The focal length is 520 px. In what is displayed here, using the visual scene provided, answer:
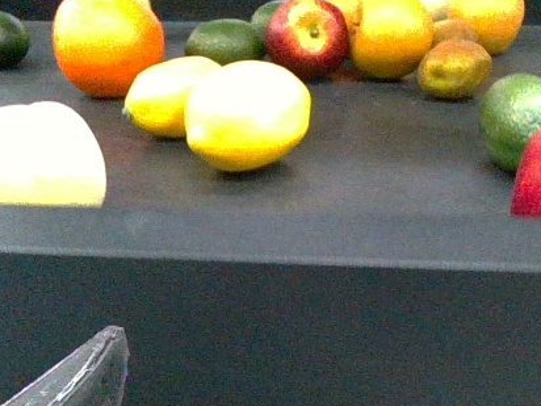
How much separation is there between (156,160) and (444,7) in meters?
0.425

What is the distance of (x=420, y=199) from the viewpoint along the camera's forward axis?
12.13 inches

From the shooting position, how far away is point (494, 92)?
33.1 centimetres

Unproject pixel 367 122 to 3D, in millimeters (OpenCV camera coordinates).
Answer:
(79, -65, 428)

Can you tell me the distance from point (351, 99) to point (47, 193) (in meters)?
0.307

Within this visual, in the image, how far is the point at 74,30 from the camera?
1.515 ft

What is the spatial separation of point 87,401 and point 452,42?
1.532 feet

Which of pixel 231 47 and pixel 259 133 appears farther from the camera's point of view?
pixel 231 47

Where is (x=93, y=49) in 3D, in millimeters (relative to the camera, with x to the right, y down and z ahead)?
(-150, -130, 462)

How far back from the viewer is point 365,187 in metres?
0.323

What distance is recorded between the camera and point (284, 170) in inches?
13.69

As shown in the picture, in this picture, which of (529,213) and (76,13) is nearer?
(529,213)

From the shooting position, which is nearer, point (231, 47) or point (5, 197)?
point (5, 197)

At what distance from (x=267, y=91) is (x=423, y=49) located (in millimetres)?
250

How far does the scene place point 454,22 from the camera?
0.536m

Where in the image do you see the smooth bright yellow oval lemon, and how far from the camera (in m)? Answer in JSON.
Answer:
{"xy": [248, 116], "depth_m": 0.315}

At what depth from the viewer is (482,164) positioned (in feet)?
1.122

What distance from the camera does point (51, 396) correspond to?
0.253 feet
